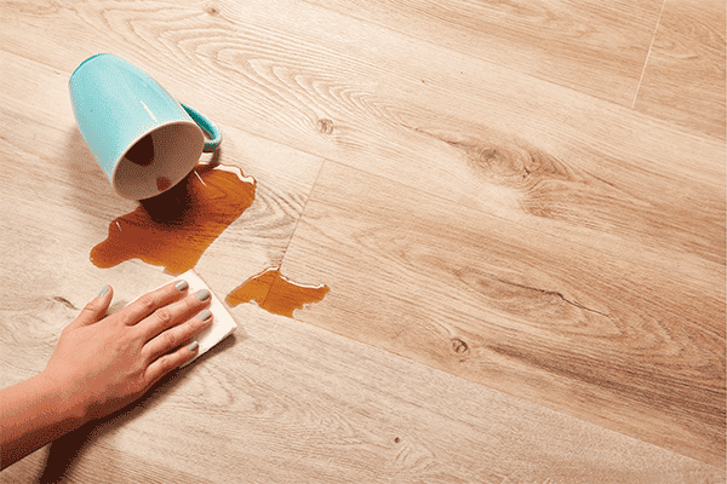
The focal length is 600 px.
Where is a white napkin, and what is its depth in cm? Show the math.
Position in the image: (217, 316)
Endpoints: (192, 269), (216, 344)
Size in pixels = √((216 − 192)² + (344 − 269)²) = 79 px
Physical size ≈ 7.2 cm
Depth = focal length × physical size / size in pixels = 600 × 7.2 / 79 = 54.7 cm
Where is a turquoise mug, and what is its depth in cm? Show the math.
Position in the image: (137, 127)
Endpoints: (76, 68), (185, 176)
Size in pixels = √((185 − 76)² + (176 − 68)²) = 153 px
Physical size ≈ 12.8 cm
Depth = focal length × physical size / size in pixels = 600 × 12.8 / 153 = 50.2 cm
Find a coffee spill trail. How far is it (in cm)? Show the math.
Position in the image: (178, 220)
Endpoints: (96, 265), (253, 179)
Size in pixels = √((253 − 96)² + (265 − 179)²) = 179 px
Physical size ≈ 17.0 cm
Depth = focal length × physical size / size in pixels = 600 × 17.0 / 179 = 57.0 cm
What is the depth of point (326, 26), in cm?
60.1
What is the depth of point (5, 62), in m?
0.574
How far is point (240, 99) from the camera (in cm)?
58.4
